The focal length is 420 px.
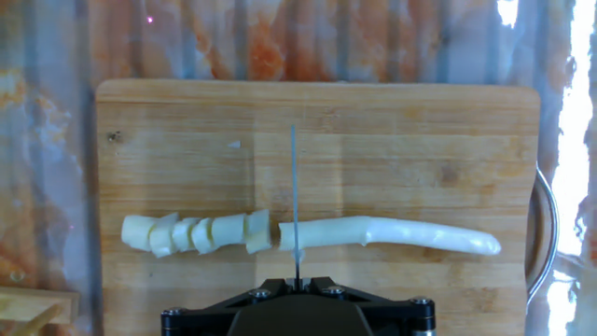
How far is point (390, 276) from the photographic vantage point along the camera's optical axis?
1.100ft

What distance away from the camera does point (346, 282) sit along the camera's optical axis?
334mm

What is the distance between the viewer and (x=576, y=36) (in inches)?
13.49

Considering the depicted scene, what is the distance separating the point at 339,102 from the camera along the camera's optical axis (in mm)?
321

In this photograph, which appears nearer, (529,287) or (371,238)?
(371,238)

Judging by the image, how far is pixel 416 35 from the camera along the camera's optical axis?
1.101 feet

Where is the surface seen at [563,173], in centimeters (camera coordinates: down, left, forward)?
(-0.1, -21.8, 35.2)

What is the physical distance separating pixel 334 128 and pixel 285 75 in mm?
59

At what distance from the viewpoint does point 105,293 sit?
0.33 metres

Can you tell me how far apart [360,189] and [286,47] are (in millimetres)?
126

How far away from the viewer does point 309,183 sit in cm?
32.5

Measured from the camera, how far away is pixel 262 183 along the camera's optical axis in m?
0.32

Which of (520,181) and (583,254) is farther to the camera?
(583,254)

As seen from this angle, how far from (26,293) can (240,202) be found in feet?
0.61

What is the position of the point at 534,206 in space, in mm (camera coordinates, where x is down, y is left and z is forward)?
(27, -192, 350)

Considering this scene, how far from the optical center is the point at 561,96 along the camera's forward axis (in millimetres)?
346

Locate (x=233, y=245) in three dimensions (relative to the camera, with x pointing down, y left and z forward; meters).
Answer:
(0.055, 0.053, 0.327)

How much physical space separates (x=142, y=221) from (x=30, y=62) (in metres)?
0.15

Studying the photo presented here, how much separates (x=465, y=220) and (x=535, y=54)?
5.78 inches

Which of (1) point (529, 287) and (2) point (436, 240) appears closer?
(2) point (436, 240)

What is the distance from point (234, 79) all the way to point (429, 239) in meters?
0.20
